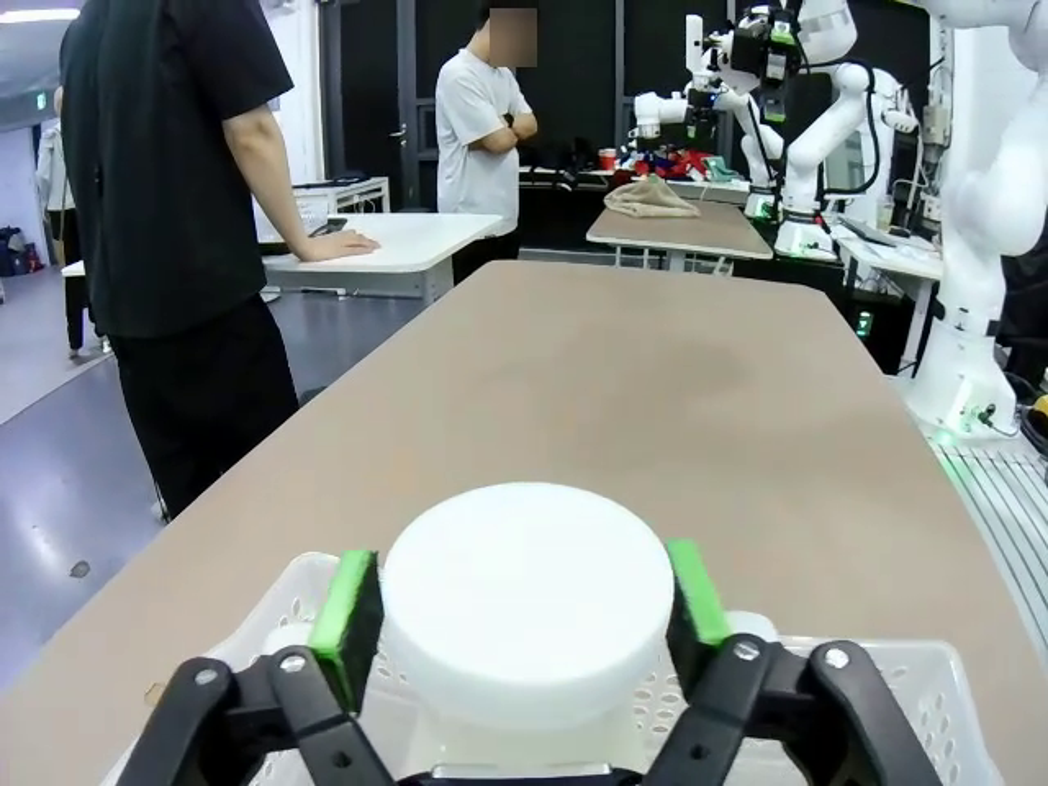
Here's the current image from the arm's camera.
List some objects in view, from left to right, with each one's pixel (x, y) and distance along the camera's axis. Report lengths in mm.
red cup: [608, 158]; 4028 mm
beige cloth: [649, 197]; 2358 mm
white plastic basket: [927, 680]; 182 mm

